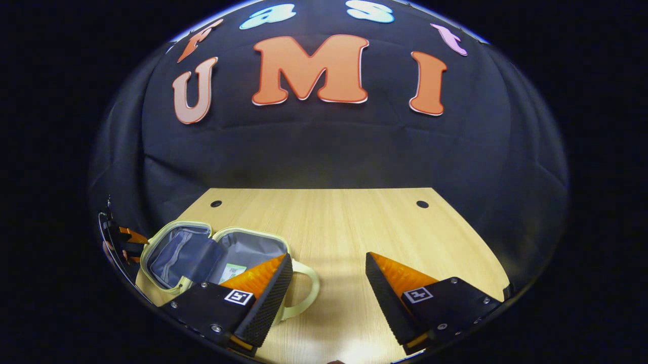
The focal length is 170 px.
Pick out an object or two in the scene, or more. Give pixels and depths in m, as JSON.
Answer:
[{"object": "counter", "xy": [354, 222], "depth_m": 0.483}, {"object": "pale yellow handle", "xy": [304, 296], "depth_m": 0.262}, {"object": "suitcase", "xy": [202, 252], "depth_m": 0.262}, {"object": "white-and-green tube", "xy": [232, 272], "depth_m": 0.287}]

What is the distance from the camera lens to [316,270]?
0.331m

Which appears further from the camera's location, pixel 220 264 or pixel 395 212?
pixel 395 212

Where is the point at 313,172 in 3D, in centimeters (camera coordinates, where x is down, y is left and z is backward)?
(-6.3, 4.7, -59.0)

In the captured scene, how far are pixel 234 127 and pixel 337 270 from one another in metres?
0.576

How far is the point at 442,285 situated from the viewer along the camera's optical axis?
2.40 inches

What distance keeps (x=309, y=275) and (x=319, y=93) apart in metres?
0.534

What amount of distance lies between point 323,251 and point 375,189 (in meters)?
0.386

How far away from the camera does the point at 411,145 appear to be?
515mm

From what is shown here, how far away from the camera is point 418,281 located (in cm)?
8.0

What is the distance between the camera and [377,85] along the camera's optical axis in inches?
14.94

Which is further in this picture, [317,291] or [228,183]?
[228,183]

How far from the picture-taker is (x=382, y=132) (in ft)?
1.592

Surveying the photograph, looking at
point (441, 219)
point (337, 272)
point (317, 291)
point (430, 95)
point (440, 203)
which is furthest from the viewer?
point (440, 203)

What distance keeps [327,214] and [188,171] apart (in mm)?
676

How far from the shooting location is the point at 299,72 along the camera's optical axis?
1.147ft

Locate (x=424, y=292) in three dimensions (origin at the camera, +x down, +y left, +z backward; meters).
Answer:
(0.070, -0.058, -0.060)

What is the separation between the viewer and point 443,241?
373 millimetres
